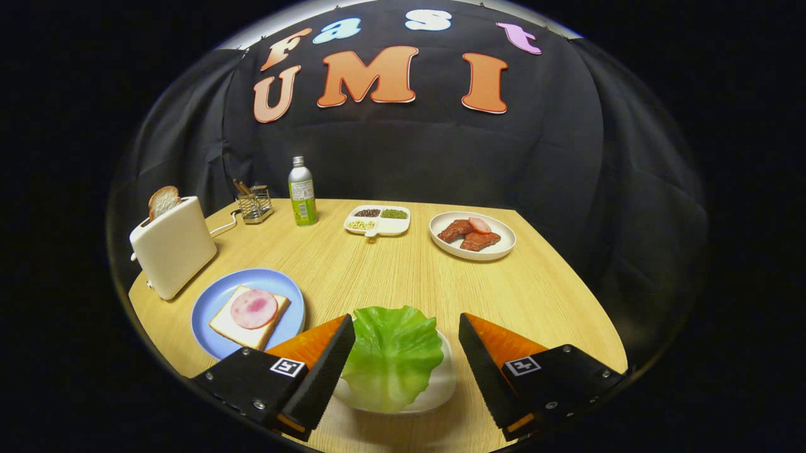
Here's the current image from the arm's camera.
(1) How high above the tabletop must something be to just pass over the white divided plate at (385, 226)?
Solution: 0.7 in
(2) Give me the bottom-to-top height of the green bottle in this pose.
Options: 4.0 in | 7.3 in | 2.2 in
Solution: 7.3 in
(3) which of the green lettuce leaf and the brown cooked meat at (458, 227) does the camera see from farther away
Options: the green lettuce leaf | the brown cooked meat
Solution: the brown cooked meat
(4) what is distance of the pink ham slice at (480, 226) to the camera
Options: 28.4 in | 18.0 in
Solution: 18.0 in
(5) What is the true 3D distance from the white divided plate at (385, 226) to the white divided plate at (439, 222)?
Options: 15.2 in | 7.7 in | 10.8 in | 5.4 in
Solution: 5.4 in
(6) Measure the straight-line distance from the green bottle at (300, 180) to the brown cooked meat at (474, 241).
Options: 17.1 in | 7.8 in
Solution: 17.1 in
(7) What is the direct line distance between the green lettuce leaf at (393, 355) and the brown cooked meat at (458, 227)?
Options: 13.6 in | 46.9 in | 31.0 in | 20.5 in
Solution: 13.6 in
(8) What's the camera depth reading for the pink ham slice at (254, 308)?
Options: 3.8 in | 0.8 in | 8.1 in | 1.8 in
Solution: 8.1 in
